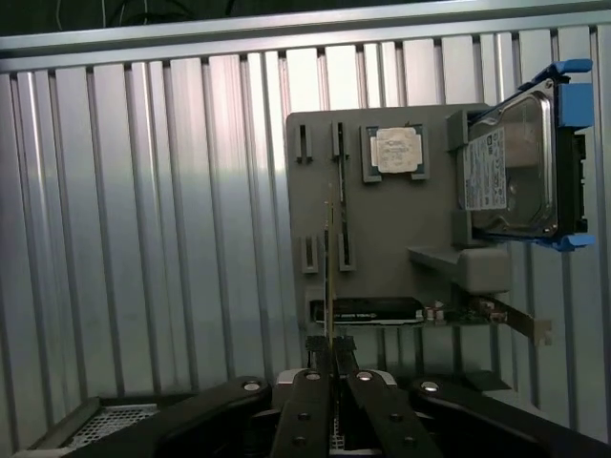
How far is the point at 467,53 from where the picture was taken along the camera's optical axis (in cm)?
38.0

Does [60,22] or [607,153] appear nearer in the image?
[607,153]

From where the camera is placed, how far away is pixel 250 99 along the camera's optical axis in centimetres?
38.6

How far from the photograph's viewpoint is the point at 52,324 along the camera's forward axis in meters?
0.394

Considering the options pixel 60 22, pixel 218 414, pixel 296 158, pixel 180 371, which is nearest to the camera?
pixel 218 414

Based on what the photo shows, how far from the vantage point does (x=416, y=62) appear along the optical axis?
38.0cm

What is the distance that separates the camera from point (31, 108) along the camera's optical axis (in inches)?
15.26

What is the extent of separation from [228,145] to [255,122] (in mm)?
36

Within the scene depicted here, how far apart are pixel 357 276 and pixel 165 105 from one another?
263mm

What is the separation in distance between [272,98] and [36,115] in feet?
0.811

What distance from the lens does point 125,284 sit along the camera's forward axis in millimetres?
391

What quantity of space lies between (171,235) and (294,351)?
17.6 cm

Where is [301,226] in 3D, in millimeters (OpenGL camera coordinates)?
(-3, 7, -378)

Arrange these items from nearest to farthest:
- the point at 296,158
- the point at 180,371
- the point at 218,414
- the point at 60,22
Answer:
the point at 218,414
the point at 296,158
the point at 180,371
the point at 60,22

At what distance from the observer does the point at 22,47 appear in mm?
384

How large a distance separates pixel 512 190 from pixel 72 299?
42.6 cm

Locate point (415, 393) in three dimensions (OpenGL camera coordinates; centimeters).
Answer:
(2.9, -4.2, -9.8)

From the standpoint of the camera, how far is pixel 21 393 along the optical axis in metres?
0.396

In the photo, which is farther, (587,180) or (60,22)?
(60,22)

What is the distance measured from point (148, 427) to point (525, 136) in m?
0.273

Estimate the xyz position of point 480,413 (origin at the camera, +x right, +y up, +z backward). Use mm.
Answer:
(41, -42, -87)

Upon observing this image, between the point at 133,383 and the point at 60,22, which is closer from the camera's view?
the point at 133,383

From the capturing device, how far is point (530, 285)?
39.0 centimetres
